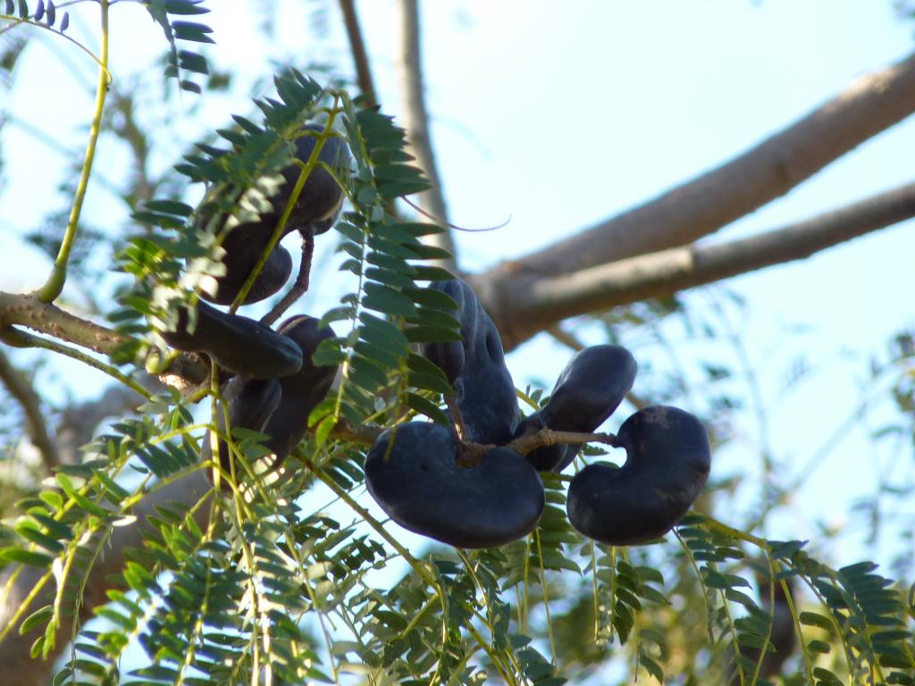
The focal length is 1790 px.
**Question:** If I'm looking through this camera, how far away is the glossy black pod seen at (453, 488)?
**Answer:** around 29.3 in

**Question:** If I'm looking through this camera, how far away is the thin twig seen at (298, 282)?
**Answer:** around 31.5 in

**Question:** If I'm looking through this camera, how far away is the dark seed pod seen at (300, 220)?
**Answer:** around 31.5 in

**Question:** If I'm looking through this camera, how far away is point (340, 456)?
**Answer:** around 34.9 in

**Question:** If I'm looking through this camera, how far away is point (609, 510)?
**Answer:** around 30.3 in

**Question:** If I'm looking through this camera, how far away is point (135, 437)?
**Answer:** around 29.2 in

